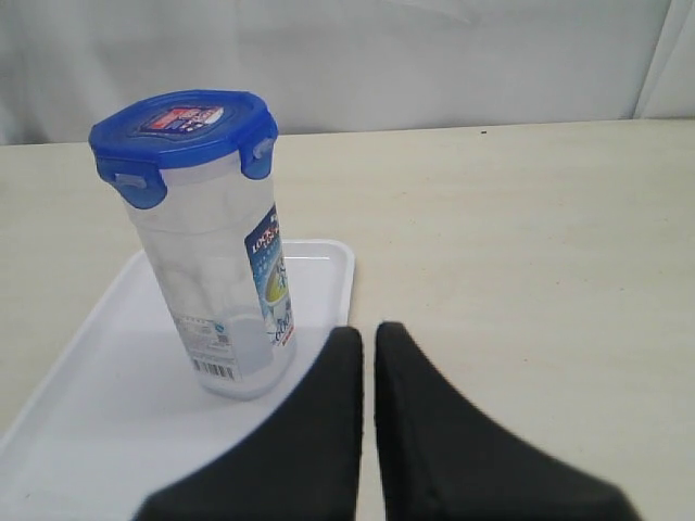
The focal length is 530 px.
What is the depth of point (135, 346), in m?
0.394
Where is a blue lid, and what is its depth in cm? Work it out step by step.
Pixel: (185, 129)
Edges: (96, 167), (274, 120)
Apparent size = sqrt((274 - 96)**2 + (167 - 120)**2) = 184 px
Actual size ~ 8.5 cm
Distance from the camera = focal length * actual size / apparent size = 530 * 8.5 / 184 = 24.5 cm
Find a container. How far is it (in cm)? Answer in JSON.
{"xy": [187, 156], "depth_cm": 23.8}
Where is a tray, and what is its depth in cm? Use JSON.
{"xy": [119, 422], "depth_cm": 34.1}
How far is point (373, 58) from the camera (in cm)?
63.4
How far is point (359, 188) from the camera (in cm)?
56.3
